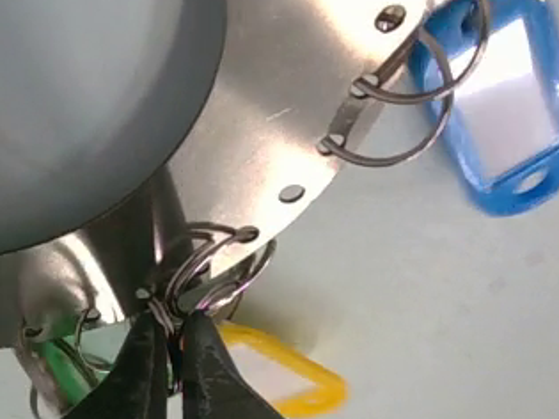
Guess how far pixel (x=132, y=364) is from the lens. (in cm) Approximately 11 centimetres
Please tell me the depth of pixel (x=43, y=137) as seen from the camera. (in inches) Approximately 4 inches
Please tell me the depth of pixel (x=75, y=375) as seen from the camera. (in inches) Approximately 6 inches
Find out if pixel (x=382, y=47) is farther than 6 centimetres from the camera Yes
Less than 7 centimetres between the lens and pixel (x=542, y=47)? No
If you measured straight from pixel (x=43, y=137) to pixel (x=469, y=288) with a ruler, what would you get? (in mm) Approximately 113 millimetres
